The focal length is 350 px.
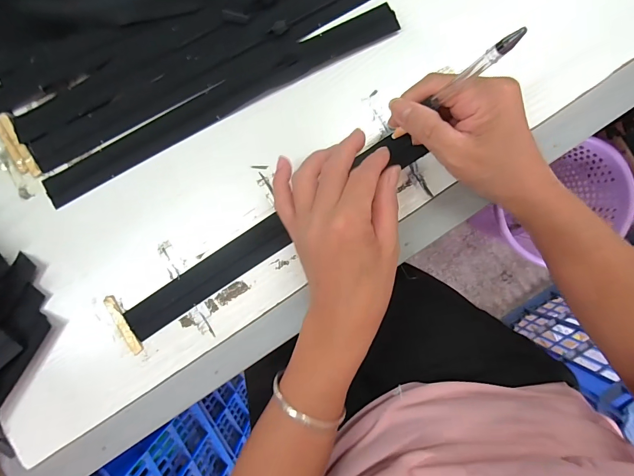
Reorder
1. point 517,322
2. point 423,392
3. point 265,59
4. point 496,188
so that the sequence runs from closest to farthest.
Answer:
point 496,188 < point 265,59 < point 423,392 < point 517,322

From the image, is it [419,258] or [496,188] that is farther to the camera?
[419,258]

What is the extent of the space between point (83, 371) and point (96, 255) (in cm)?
10.8

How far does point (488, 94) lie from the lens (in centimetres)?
22.9

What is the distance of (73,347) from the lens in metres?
0.317

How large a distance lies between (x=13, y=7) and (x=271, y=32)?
0.239 m

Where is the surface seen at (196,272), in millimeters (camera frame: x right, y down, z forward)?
(-111, 31, 314)

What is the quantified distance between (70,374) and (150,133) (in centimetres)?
23.7

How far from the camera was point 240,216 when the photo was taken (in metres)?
0.313

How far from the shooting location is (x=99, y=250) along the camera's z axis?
31.5 centimetres

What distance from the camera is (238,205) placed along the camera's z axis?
0.312m

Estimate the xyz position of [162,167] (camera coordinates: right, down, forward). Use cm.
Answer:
(-14.4, -6.5, 31.5)

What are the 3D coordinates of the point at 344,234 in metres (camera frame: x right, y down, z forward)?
(0.018, -0.002, 0.226)

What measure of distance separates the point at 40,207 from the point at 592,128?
502mm

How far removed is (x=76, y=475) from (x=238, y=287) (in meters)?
0.238

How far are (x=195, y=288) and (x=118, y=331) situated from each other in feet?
0.270

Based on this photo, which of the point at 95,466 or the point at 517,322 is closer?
the point at 95,466

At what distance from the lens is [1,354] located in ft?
0.989

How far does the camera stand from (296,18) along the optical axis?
0.983 ft

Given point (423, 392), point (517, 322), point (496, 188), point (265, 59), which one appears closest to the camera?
point (496, 188)

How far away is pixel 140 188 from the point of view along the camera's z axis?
315 millimetres

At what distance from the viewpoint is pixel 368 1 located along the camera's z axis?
0.305 metres
